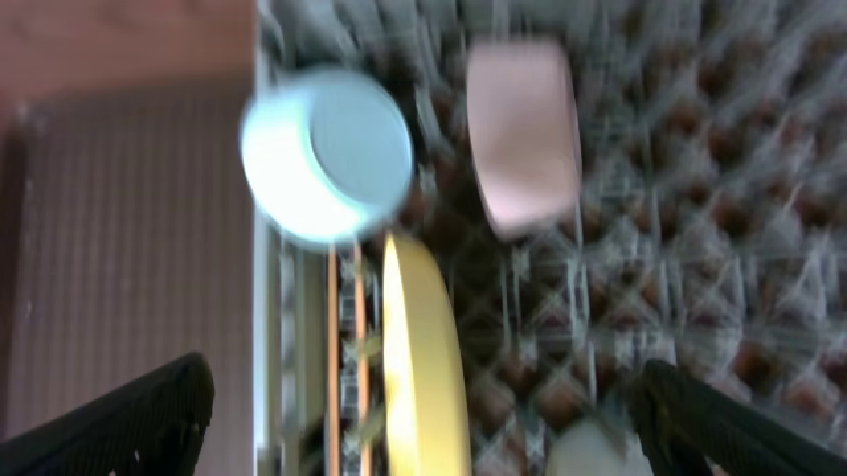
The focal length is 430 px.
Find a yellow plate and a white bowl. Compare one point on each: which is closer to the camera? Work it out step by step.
Yellow plate: at (421, 362), depth ≈ 16.0 cm
White bowl: at (324, 130), depth ≈ 25.5 cm
Compare the depths: 16.0 < 25.5
Closer: yellow plate
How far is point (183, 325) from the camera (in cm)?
37.5
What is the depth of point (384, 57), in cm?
36.8
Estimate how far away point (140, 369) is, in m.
0.376
